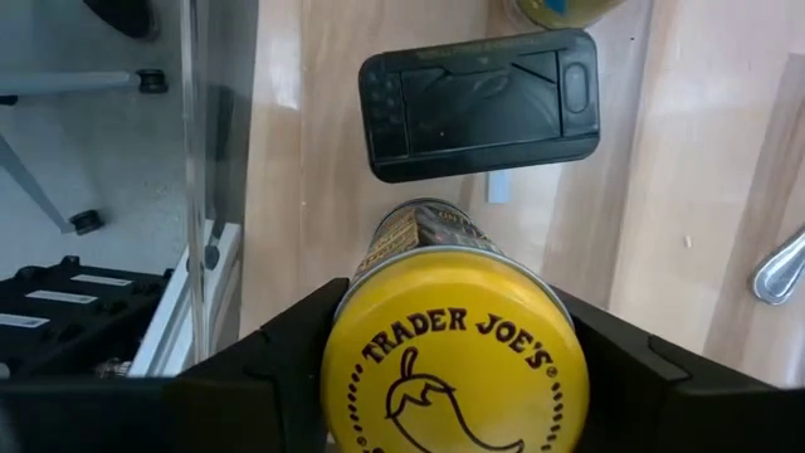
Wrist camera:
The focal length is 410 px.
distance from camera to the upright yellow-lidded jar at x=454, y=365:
2.7 inches
